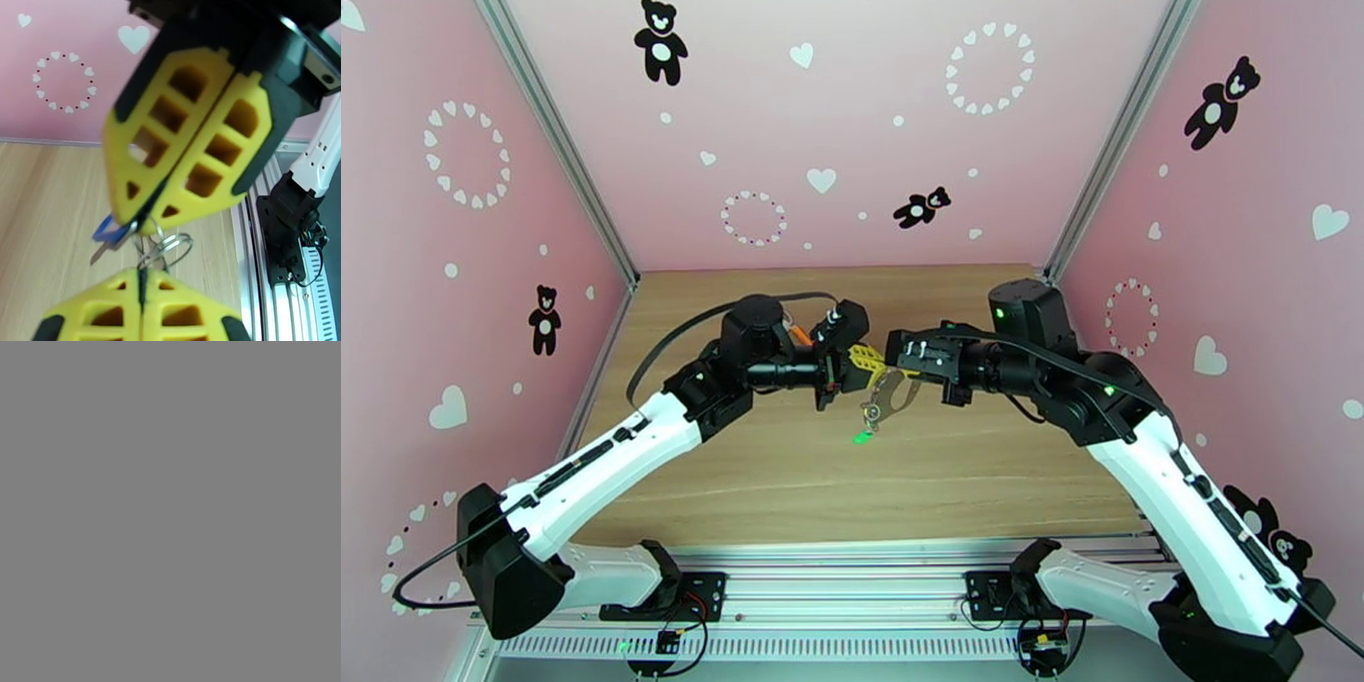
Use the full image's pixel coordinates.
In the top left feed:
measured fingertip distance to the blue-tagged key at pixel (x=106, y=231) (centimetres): 2.7
